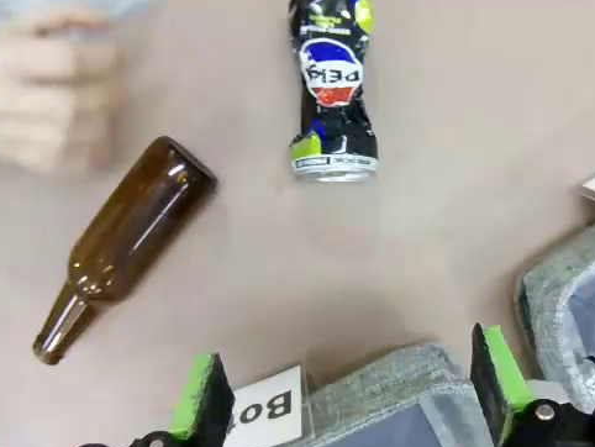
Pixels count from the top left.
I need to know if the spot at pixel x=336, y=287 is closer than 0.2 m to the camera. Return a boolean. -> False
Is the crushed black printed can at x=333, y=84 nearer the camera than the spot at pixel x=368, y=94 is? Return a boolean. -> True
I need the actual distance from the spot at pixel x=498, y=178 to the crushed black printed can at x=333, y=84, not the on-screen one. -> About 0.139 m.
